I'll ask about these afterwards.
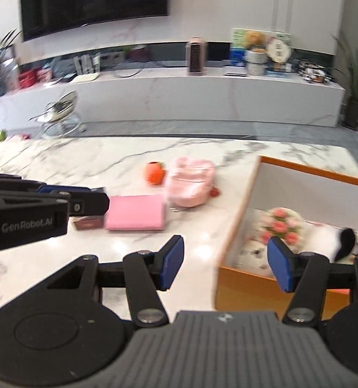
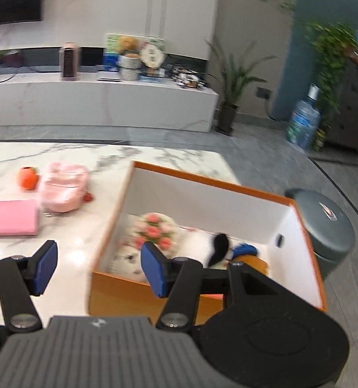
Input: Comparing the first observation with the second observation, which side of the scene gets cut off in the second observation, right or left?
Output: Left.
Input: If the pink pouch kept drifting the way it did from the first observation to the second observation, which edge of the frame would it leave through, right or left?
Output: Left.
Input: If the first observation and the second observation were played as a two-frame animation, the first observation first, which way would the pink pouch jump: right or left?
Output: Left.
